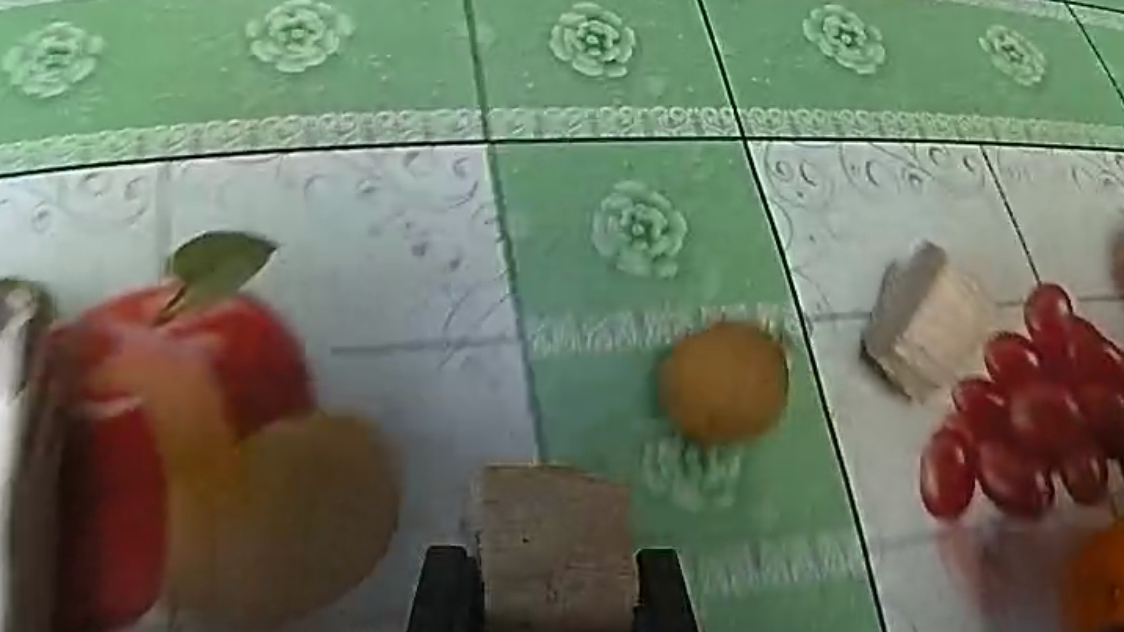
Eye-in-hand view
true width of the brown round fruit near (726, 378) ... 0.023 m
